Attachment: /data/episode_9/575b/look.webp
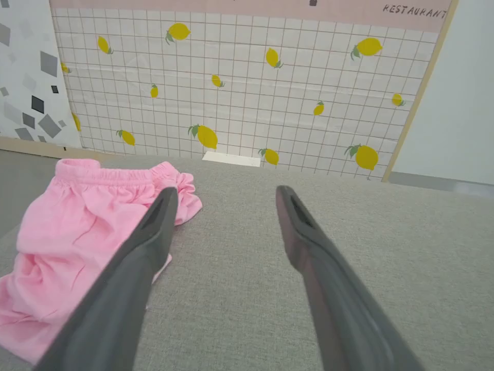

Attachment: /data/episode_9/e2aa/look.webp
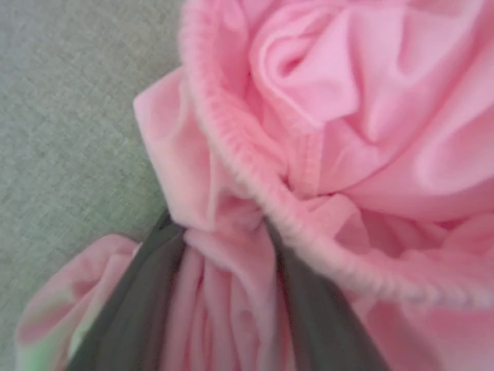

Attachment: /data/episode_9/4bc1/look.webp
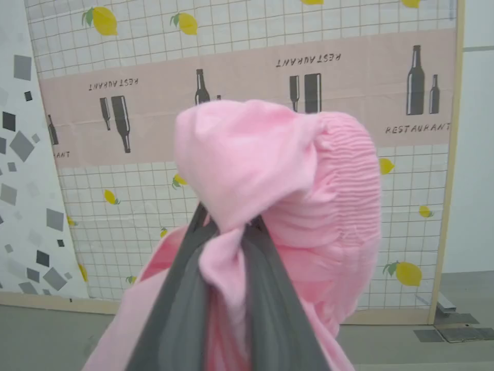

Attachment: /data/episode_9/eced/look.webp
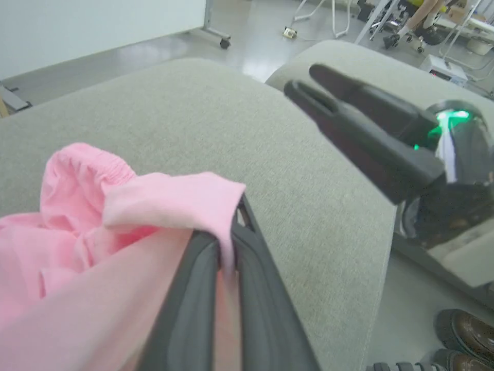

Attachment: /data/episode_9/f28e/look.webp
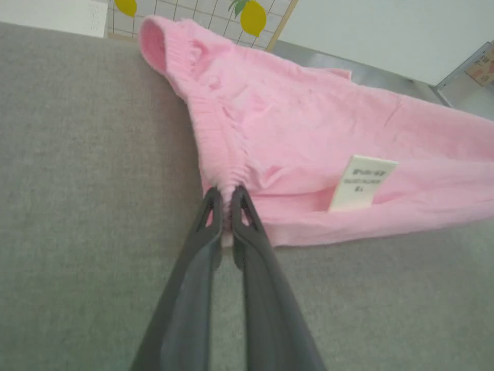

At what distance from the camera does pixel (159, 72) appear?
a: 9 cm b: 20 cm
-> b: 20 cm
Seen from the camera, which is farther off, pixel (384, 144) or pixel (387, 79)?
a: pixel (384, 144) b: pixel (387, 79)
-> b: pixel (387, 79)
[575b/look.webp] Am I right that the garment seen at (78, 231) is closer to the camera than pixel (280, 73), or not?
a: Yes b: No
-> a: Yes
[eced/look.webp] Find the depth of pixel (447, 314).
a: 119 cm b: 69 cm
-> b: 69 cm
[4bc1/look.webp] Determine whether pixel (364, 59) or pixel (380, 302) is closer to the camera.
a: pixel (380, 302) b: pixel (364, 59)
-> b: pixel (364, 59)
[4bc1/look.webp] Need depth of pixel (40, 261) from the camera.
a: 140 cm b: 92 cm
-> b: 92 cm
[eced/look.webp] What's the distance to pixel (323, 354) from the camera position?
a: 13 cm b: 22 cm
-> b: 22 cm
